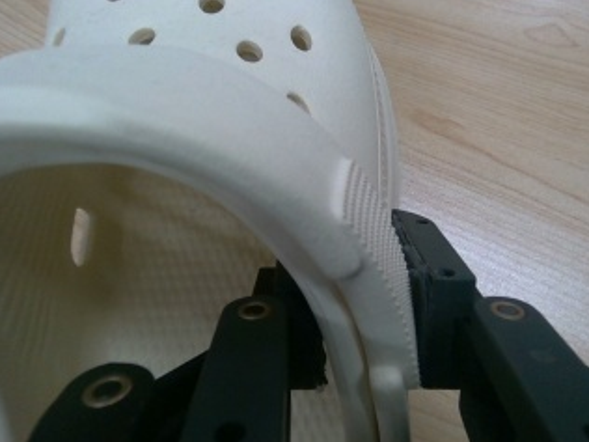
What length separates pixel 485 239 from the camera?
0.484 feet

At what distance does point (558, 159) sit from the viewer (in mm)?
151

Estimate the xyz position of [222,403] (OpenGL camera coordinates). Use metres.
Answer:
(-0.009, -0.024, -0.054)

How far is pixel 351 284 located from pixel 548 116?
0.456ft

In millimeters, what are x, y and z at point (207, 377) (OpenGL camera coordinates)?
(-12, -23, -59)

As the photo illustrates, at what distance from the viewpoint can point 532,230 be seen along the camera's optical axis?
5.75 inches

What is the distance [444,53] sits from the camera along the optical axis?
16.8cm

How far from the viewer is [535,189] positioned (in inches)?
5.88

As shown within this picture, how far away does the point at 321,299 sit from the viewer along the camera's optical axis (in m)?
0.069

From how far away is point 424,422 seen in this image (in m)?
0.136

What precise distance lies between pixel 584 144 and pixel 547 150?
0.015 meters

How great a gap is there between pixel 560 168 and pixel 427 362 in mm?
117

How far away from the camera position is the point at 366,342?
0.070 metres

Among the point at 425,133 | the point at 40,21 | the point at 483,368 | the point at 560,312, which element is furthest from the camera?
the point at 40,21

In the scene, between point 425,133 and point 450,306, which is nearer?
point 450,306

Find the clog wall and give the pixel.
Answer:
(362, 250)

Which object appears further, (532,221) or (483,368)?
(532,221)

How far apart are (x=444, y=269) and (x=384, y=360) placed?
0.021 metres
